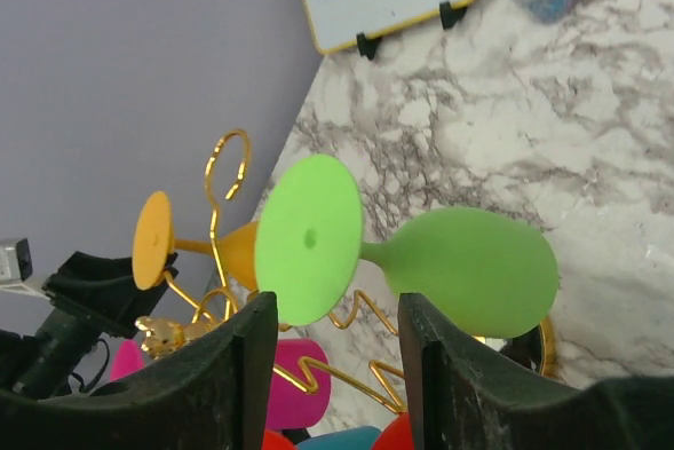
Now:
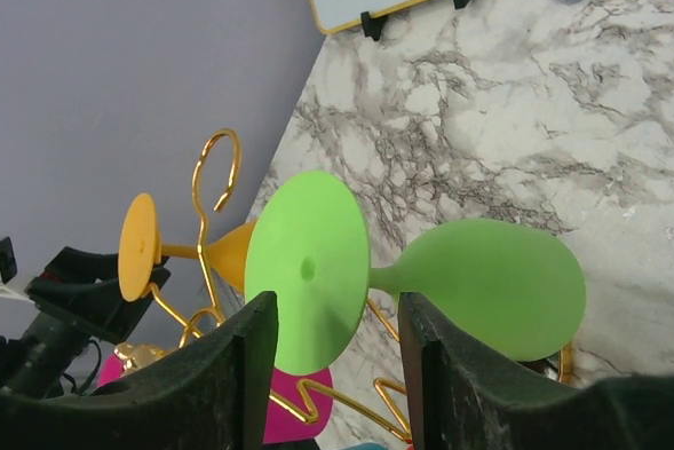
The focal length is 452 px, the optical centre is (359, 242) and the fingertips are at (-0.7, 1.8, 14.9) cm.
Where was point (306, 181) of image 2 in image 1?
[310, 164]
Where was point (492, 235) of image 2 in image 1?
[476, 222]
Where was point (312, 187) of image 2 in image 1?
[316, 168]
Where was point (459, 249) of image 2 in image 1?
[443, 228]
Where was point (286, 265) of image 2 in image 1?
[291, 239]
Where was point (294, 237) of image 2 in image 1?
[299, 213]
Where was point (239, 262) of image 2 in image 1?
[246, 255]
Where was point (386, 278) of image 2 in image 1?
[378, 252]
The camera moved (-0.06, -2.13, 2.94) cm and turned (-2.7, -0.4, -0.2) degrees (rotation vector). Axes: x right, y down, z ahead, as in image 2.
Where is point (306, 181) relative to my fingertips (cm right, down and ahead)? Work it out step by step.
Same point in image 1: (310, 164)
Lens distortion: small
Without the rotation = (310, 164) rotated by (2.7, 0.4, 0.2) degrees = (313, 142)
Parallax in y = 142 - 181 = -39 px
Pixels from centre = 142 - 242 = -100 px
Depth = (focal length * move down - pixels from centre * move ahead) / parallax = (452 * (-2.13) - (-100) * 2.94) / (-39) = (-962.76 - (-294)) / (-39) = -668.76 / (-39) = 17.1 cm
Right of the camera = (x - centre x) * depth / focal length = (306 - 359) * 17.1 / 452 = -2.0 cm
Down from the camera = (y - centre y) * depth / focal length = (181 - 242) * 17.1 / 452 = -2.3 cm
Offset = (right, down, depth) - fingertips = (-2.0, -2.3, 17.1) - (-0.7, 1.8, 14.9) = (-1.3, -4.1, 2.2) cm
Is that point where the fingertips would close? no
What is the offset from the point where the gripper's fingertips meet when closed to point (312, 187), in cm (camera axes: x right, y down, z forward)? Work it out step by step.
Same point in image 1: (316, 168)
Lens distortion: small
Without the rotation = (316, 168) rotated by (2.7, 0.4, 0.2) degrees = (319, 146)
Parallax in y = 146 - 187 = -41 px
Pixels from centre = 146 - 242 = -96 px
Depth = (focal length * move down - pixels from centre * move ahead) / parallax = (452 * (-2.13) - (-96) * 2.94) / (-41) = (-962.76 - (-282.24)) / (-41) = -680.52 / (-41) = 16.6 cm
Right of the camera = (x - centre x) * depth / focal length = (312 - 359) * 16.6 / 452 = -1.7 cm
Down from the camera = (y - centre y) * depth / focal length = (187 - 242) * 16.6 / 452 = -2.0 cm
Offset = (right, down, depth) - fingertips = (-1.7, -2.0, 16.6) - (-0.7, 1.8, 14.9) = (-1.0, -3.8, 1.7) cm
Is that point where the fingertips would close? no
